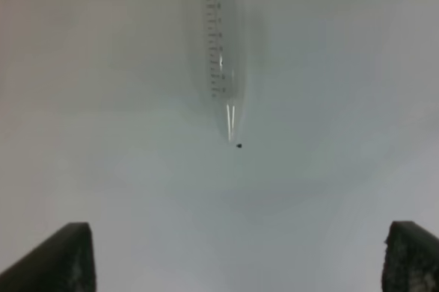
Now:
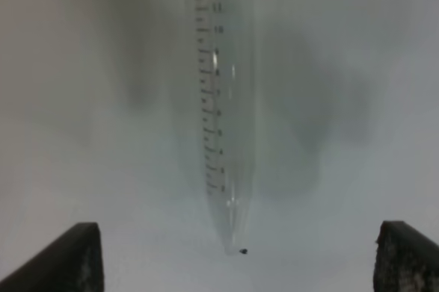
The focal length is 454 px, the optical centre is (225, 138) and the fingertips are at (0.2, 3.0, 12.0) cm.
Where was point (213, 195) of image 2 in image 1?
[216, 96]
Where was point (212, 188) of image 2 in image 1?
[215, 91]
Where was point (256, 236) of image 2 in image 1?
[251, 131]
